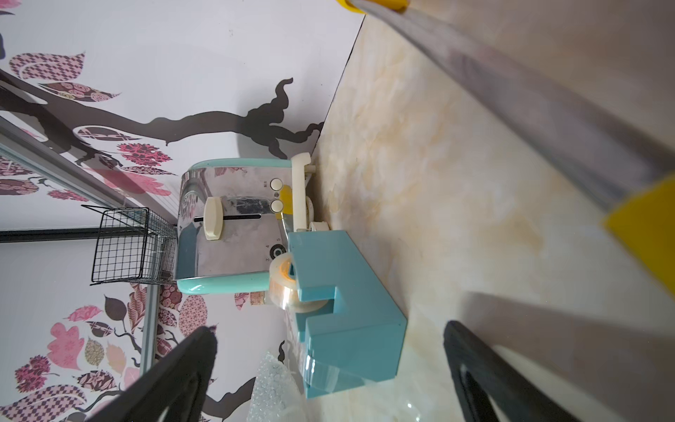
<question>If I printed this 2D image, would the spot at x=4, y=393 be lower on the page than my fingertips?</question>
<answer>Yes.</answer>
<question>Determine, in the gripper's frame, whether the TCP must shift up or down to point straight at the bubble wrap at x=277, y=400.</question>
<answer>The gripper should go down.</answer>
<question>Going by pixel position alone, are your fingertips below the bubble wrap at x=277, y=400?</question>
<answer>No.</answer>
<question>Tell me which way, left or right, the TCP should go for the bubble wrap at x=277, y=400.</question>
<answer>I'm going with left.</answer>
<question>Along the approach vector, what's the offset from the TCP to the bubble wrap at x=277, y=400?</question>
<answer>Around 0.14 m to go.</answer>
